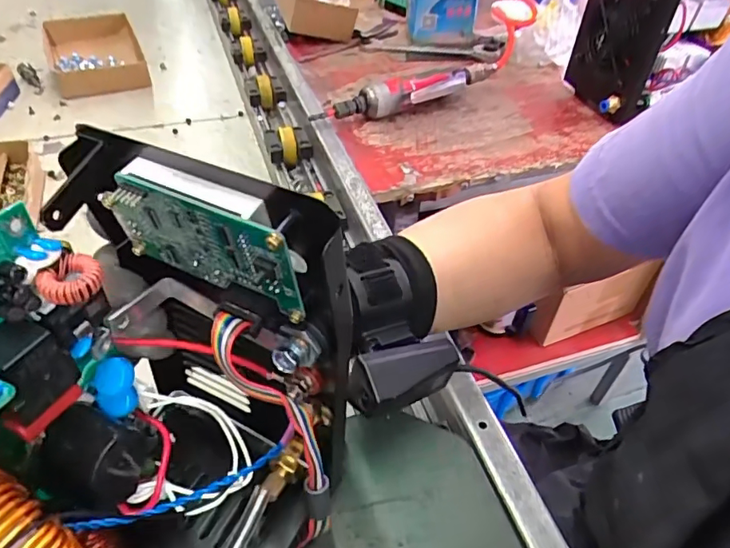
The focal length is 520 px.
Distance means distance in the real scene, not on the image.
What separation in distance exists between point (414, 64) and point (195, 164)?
629 mm

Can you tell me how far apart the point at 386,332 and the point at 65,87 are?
2.388 feet

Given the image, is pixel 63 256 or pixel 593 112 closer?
pixel 63 256

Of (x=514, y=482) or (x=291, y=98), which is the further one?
(x=291, y=98)

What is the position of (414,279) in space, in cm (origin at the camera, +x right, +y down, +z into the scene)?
(3.1, 0.4, 32.0)

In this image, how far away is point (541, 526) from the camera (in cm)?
30.4

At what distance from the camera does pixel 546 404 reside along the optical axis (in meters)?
1.23

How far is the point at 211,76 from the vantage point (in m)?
0.85

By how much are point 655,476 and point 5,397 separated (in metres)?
0.26

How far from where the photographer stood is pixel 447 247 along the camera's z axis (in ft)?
1.11

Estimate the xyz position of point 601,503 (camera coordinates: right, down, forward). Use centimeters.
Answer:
(14.7, 14.3, 32.6)

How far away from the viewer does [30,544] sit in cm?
17.5

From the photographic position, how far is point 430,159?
589 mm

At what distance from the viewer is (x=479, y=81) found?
0.68 m

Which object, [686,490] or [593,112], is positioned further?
[593,112]

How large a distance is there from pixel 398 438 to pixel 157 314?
6.59 inches

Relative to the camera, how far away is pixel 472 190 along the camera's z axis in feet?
1.88

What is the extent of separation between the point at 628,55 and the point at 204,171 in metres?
0.59

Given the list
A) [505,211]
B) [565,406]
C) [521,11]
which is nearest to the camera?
[505,211]

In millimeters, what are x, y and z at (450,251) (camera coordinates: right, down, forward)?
(55, -15, 336)

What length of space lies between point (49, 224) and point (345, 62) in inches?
24.73

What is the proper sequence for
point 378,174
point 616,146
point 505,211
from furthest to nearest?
point 378,174, point 505,211, point 616,146

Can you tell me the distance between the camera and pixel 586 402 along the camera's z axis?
124.0cm
